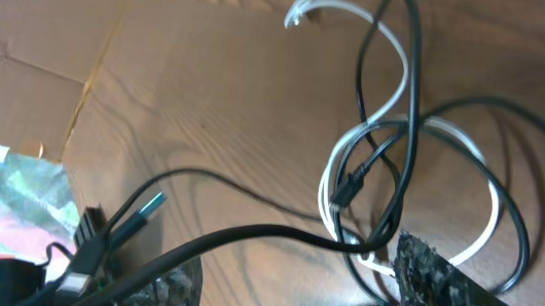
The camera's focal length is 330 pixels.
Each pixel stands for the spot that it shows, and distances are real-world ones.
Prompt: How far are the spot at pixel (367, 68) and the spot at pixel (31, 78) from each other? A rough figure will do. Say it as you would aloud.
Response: Eighty-four centimetres

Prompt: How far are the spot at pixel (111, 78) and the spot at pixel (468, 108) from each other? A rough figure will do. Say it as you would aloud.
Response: Seventy-three centimetres

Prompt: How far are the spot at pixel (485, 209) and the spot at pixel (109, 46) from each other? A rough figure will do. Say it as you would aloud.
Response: Eighty-seven centimetres

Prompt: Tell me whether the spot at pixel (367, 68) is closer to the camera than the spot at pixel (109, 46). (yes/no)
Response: Yes

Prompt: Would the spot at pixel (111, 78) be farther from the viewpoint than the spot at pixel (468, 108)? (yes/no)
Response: Yes

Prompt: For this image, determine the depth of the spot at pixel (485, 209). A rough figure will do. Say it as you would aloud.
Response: Eighteen centimetres

